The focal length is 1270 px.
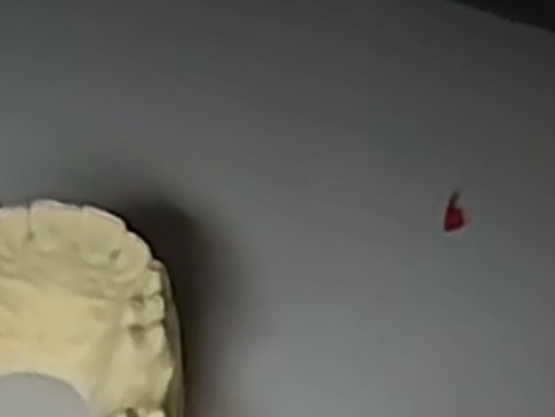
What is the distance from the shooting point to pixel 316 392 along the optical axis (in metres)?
0.235

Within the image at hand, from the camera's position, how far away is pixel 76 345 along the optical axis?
0.747 ft

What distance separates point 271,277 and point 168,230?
2.7 cm

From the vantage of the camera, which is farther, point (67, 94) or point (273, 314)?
point (67, 94)

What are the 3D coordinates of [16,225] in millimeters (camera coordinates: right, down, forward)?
(-47, 3, 232)

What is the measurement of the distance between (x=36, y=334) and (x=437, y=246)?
0.080 m

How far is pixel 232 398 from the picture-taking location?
235 millimetres

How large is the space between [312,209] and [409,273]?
0.99 inches

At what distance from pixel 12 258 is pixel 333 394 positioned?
0.063 metres

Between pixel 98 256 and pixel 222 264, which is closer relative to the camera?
pixel 98 256

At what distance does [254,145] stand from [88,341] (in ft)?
0.220

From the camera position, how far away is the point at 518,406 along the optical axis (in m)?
0.227

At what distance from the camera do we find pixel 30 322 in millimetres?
231

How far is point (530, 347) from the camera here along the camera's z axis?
9.31 inches

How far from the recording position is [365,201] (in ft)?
0.862

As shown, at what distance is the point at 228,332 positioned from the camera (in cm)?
24.6

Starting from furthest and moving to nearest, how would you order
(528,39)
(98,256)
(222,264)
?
(528,39) > (222,264) > (98,256)

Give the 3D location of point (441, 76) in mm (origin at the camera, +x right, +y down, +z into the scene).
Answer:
(37, -30, 288)

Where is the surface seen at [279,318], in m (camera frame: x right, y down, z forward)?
(0.000, 0.021, 0.246)

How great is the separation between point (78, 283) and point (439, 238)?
0.238 ft

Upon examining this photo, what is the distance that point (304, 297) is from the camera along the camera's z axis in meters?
0.248

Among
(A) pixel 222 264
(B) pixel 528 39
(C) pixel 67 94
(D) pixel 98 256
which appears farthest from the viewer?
(C) pixel 67 94

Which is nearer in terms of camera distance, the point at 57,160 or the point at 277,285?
the point at 277,285
